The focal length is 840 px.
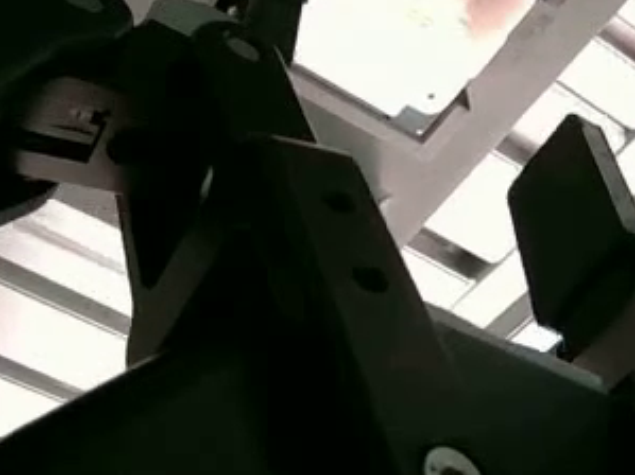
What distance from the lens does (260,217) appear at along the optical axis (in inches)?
3.57

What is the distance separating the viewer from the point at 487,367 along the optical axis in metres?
0.09

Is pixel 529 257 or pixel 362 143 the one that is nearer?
pixel 529 257

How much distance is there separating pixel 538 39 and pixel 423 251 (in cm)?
7.9

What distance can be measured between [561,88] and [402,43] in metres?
0.05

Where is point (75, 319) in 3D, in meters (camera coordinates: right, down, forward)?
(-0.073, 0.024, 0.265)

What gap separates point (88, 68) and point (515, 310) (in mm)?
181

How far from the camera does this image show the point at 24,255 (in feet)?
0.82

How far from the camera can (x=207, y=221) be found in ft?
0.33

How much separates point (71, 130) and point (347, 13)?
0.08 m

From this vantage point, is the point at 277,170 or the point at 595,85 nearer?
the point at 277,170

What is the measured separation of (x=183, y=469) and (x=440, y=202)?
0.16m

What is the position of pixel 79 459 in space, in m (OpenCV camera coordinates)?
(-0.017, 0.016, 0.066)

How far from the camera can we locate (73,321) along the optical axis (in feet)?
0.87

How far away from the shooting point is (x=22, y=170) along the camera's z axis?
10.5cm

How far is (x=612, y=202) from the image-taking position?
0.13m

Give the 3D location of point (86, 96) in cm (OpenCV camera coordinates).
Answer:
(-2.8, -1.7, 10.4)

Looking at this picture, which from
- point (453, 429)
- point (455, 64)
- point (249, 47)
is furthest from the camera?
point (455, 64)

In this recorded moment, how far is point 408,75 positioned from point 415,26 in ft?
0.04

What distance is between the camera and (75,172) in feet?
0.35

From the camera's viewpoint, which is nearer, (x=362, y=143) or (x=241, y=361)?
(x=241, y=361)

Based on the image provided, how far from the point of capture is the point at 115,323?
0.882 feet

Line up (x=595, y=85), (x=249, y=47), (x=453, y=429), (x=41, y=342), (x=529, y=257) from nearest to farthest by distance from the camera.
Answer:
1. (x=453, y=429)
2. (x=249, y=47)
3. (x=529, y=257)
4. (x=595, y=85)
5. (x=41, y=342)
